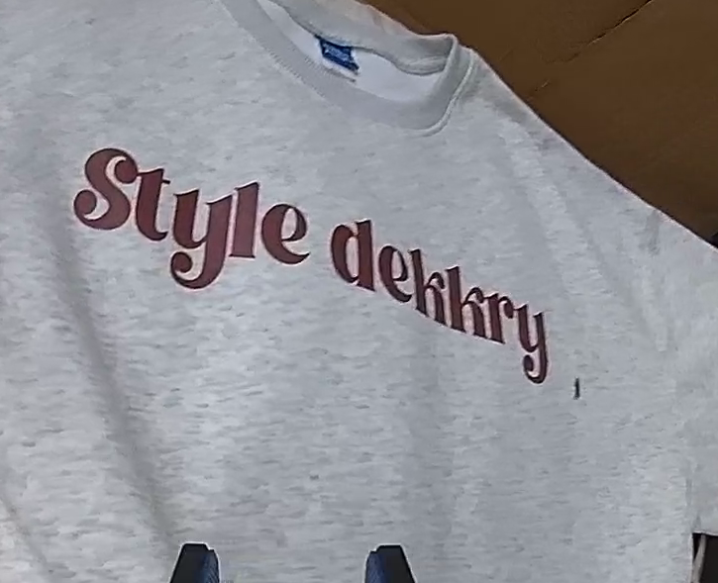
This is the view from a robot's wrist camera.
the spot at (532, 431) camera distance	326mm.
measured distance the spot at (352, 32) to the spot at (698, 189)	352mm.
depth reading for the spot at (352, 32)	389mm.
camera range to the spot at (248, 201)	274mm.
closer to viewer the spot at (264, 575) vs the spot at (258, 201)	The spot at (264, 575).
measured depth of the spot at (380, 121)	357mm.
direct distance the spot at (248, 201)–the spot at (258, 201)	5mm.
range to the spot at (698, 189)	513mm.
